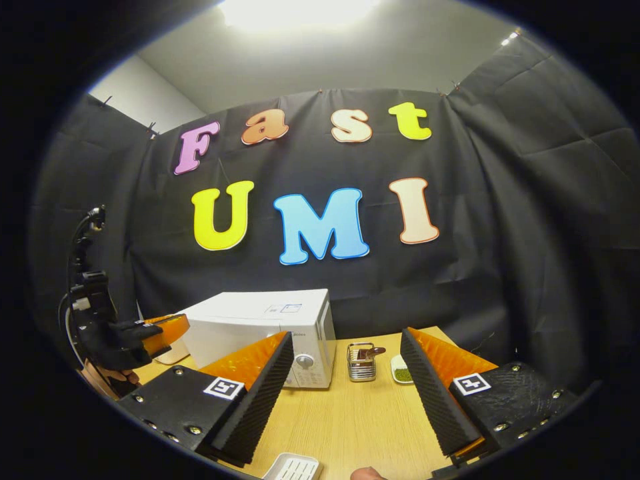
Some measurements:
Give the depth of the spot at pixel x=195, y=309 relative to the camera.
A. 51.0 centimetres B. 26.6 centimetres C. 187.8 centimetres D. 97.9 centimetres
A
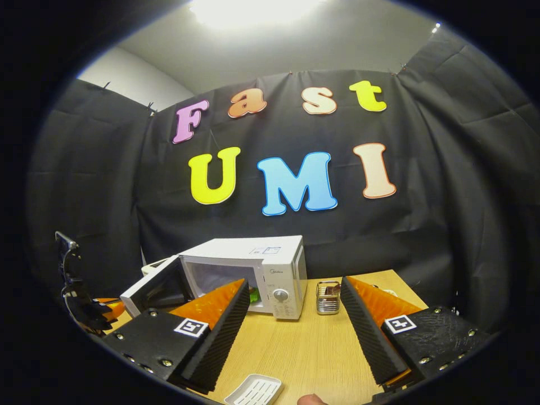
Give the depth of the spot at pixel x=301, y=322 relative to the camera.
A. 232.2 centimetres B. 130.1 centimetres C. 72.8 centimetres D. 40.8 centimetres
D
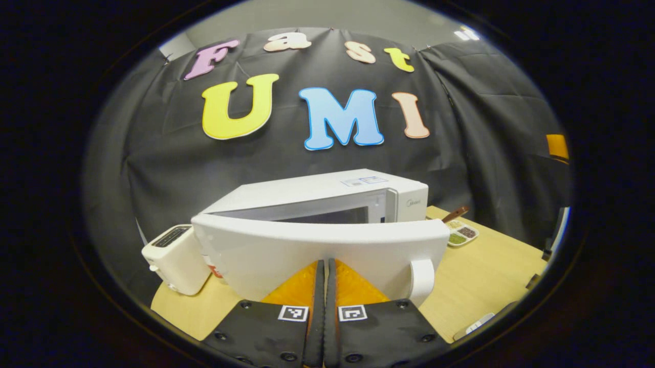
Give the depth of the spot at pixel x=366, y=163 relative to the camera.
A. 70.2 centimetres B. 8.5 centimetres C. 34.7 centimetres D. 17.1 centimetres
A
